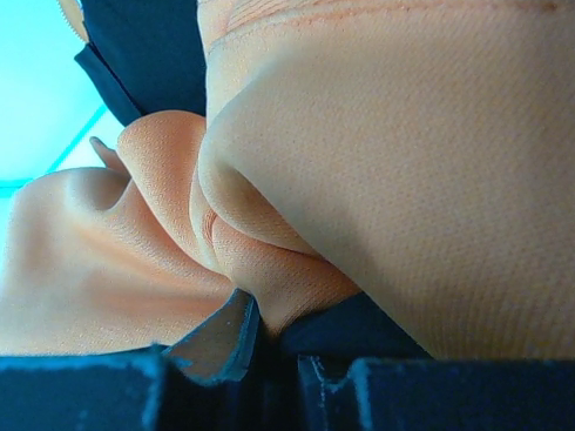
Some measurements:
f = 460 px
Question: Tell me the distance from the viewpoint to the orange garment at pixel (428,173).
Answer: 7.9 centimetres

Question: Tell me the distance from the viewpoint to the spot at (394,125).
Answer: 8.4 centimetres

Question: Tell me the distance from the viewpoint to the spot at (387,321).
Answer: 9.1 centimetres

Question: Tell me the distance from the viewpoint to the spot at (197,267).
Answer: 15.4 centimetres

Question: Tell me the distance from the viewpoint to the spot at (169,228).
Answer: 15.2 centimetres

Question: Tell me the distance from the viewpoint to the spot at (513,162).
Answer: 7.2 centimetres

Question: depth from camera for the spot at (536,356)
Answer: 6.8 centimetres

